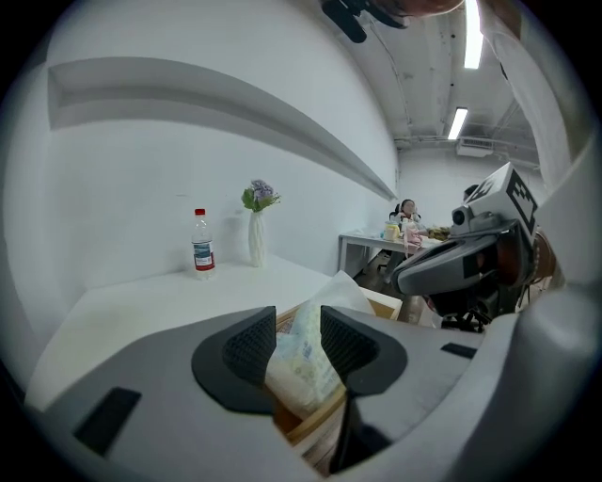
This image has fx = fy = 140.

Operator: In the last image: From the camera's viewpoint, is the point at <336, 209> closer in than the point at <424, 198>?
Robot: yes
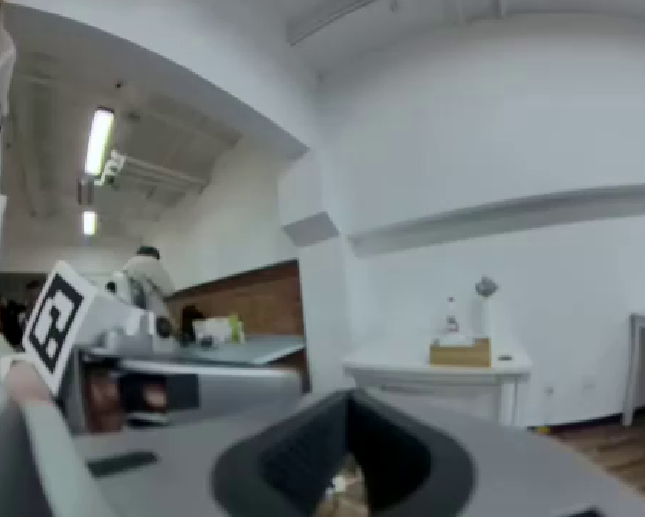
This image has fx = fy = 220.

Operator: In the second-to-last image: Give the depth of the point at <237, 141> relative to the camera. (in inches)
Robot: 21
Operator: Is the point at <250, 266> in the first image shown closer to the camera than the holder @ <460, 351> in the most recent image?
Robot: yes
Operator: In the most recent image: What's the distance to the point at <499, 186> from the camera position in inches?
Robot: 38
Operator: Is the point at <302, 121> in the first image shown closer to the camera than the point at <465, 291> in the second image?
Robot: yes
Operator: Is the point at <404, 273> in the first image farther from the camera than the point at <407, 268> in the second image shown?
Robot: no
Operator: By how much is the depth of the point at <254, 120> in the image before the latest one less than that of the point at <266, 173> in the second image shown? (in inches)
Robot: 63
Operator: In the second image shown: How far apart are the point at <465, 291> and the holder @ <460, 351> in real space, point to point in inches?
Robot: 25
